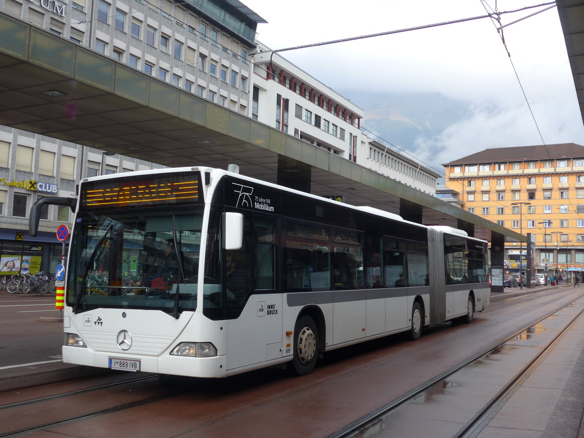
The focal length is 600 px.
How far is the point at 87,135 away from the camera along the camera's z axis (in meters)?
15.4

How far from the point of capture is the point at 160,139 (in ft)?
52.0

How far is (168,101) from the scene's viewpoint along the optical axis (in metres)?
13.1

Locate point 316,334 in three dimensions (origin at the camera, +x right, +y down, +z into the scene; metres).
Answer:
(0.40, 1.90, 9.90)

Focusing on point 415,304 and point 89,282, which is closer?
point 89,282

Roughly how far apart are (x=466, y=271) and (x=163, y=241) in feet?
47.1

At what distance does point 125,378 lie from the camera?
8.97 metres

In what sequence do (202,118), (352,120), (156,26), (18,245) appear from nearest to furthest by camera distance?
(202,118) → (18,245) → (156,26) → (352,120)

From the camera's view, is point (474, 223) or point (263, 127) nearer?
point (263, 127)

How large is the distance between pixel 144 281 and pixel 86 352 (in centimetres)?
129

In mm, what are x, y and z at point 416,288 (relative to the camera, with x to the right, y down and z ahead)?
(3104, 1731, 15039)

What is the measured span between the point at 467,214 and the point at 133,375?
30.8 m

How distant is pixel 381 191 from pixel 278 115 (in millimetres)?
37575

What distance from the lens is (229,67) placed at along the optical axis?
2115 inches

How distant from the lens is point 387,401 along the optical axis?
7.72 meters

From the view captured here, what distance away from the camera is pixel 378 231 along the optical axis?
12875 millimetres

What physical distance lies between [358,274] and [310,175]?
9.26 m

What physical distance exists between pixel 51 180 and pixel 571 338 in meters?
33.7

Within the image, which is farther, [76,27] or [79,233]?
[76,27]

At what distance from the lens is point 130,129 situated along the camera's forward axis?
1473cm

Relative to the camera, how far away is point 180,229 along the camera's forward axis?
7.62 meters

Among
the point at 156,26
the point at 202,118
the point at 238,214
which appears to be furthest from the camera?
the point at 156,26

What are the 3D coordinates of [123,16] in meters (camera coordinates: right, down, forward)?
(-12.00, -14.39, 42.88)
